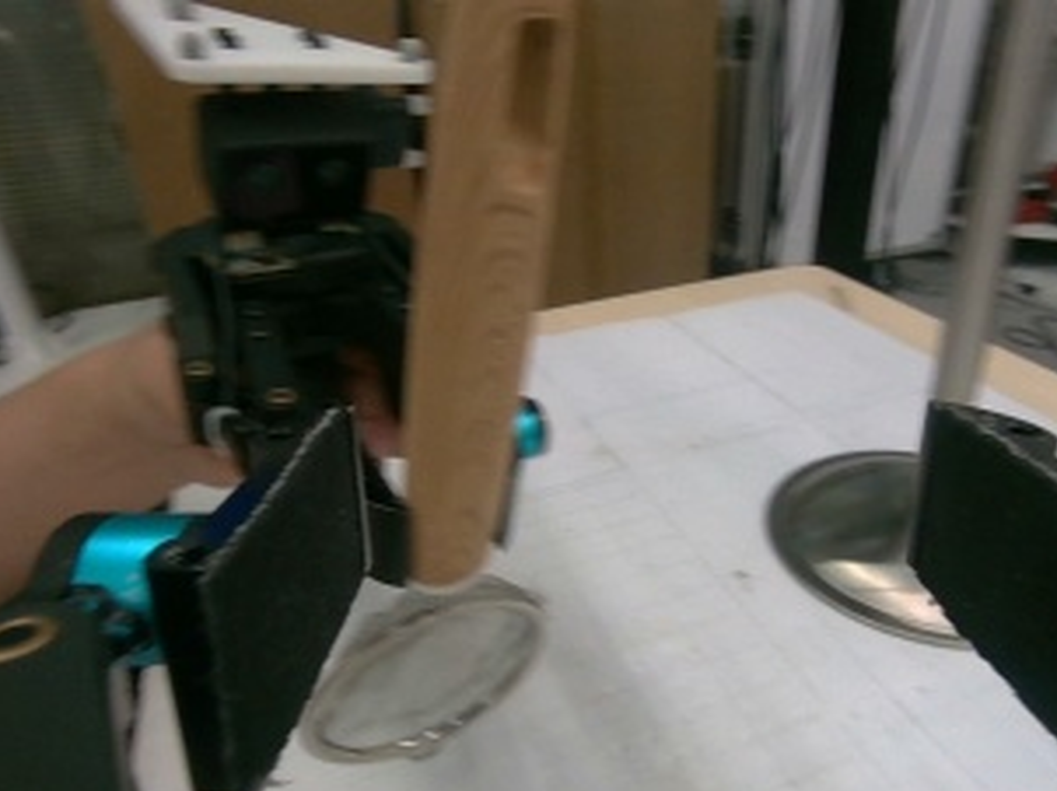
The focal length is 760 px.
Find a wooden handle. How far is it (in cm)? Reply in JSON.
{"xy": [505, 61], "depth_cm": 10.4}
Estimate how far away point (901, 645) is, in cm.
31.4
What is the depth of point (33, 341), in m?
1.904
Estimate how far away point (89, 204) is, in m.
2.304
